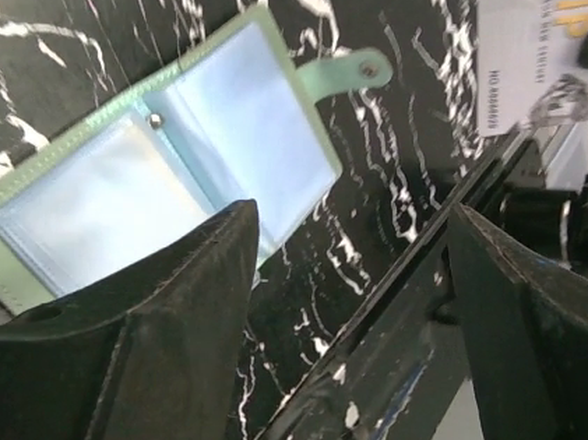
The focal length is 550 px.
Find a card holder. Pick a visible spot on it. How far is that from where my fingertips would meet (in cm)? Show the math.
Where the fingertips would meet: pixel (351, 218), depth ~ 14.9 cm
Card holder: pixel (221, 129), depth ~ 23.8 cm
Ahead = object depth - fingertip depth = 23.8 - 14.9 = 8.9 cm
Right of the fingertips ~ -5.8 cm
Down from the fingertips ~ -2.8 cm
Total distance = sqrt(ahead**2 + right**2 + down**2) = sqrt(8.9**2 + (-5.8)**2 + (-2.8)**2) = 11.0 cm
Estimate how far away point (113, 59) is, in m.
0.212
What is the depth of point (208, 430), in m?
0.100
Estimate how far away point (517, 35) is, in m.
0.179
